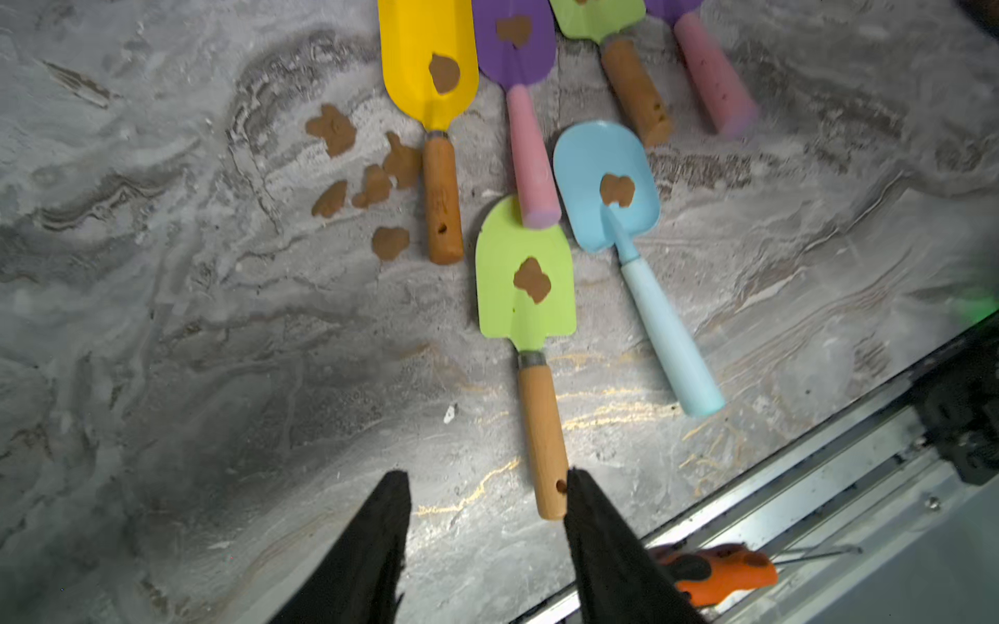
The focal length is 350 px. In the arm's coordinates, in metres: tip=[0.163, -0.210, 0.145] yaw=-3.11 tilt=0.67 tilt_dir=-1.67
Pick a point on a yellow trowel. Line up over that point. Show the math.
Yellow trowel: at (427, 53)
Where the gripper would land: (471, 420)
Gap right in the picture ~ -0.033 m
Gap up in the picture ~ 0.243 m
Picture right, in the arm's axes = (cos(yaw), sin(yaw)) = (cos(-3.11), sin(-3.11)) = (-1.000, -0.032)
Picture up, in the arm's axes = (-sin(yaw), cos(yaw)) = (0.032, -1.000)
Move = gap right * picture right + gap up * picture up = -0.033 * (-1.000, -0.032) + 0.243 * (0.032, -1.000) = (0.041, -0.242) m
New position = tip + move = (0.163, -0.210) + (0.041, -0.242) = (0.204, -0.452) m
Distance to move = sqrt(0.041**2 + (-0.242)**2) = 0.245 m
Lined up before moving (within 0.02 m)? 0.245 >= 0.02, so no
